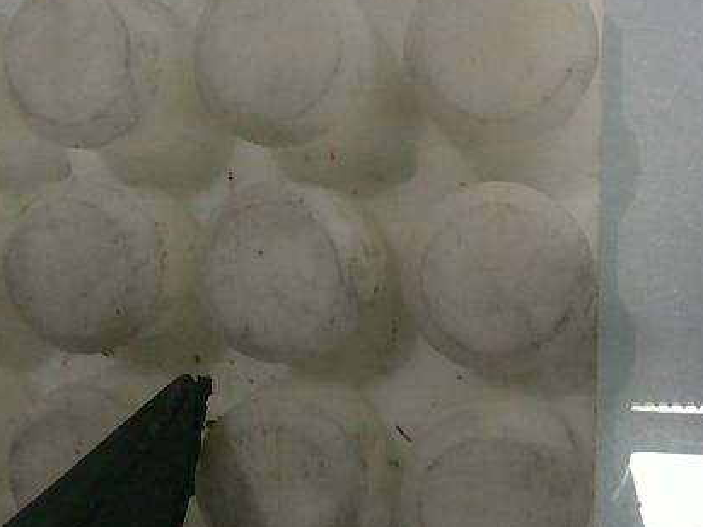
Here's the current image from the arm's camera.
sensor-to-spot at x=500, y=503 distance: 91 mm.
camera-to-spot at x=456, y=145 distance: 112 mm.
camera depth of the spot at x=504, y=324: 91 mm.
depth of the spot at x=169, y=261: 105 mm.
